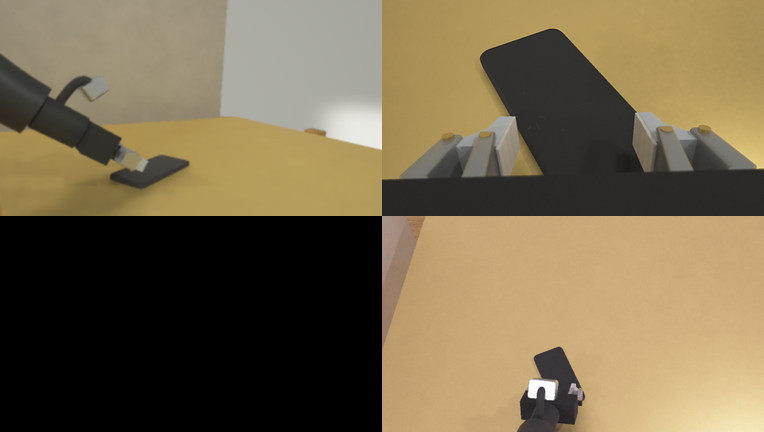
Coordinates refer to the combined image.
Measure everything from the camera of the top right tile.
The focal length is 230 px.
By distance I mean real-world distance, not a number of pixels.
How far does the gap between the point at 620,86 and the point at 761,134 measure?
0.094 metres

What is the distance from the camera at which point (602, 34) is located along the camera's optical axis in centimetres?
20.0

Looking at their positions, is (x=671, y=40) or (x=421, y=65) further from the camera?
(x=671, y=40)

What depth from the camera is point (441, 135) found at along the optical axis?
0.452 feet

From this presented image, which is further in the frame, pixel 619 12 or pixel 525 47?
pixel 619 12

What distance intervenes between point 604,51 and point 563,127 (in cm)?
8.3

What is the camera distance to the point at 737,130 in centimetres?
14.9

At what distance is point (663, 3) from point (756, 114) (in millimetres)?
137

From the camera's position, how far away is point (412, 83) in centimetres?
16.0

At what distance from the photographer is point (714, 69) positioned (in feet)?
0.596

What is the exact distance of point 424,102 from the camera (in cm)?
15.1

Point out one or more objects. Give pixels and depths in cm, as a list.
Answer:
- phone (563, 106): 14.4 cm

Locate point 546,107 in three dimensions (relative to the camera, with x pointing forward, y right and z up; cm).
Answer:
(14.3, -1.6, 0.0)

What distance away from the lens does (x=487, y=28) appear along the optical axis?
0.649ft

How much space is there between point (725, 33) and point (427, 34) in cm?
25.7

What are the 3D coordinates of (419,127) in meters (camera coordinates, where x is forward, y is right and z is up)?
(0.141, -0.093, -0.012)

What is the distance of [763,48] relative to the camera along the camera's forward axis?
199 millimetres

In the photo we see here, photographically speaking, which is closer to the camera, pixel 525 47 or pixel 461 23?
pixel 525 47
